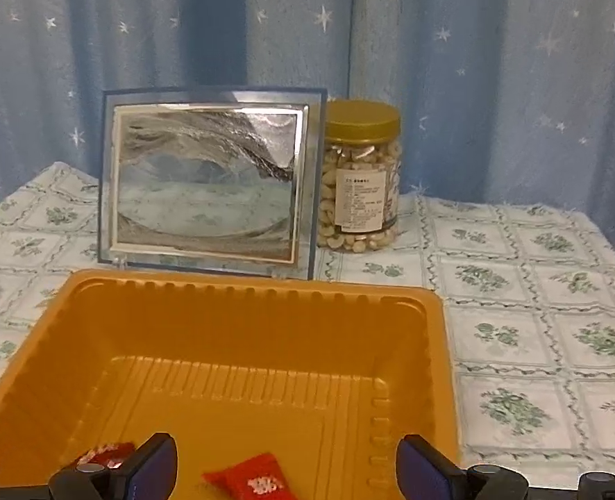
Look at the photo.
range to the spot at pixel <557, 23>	54.7 centimetres
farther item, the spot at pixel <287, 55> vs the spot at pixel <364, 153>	The spot at pixel <287, 55>
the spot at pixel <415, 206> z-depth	62.6 centimetres
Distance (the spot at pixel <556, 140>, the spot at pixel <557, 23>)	15.5 centimetres
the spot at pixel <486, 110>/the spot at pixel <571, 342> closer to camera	The spot at pixel <571, 342>
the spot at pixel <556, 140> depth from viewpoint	61.6 centimetres
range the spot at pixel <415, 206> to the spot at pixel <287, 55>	23.9 centimetres
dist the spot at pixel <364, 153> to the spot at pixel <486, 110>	26.4 centimetres
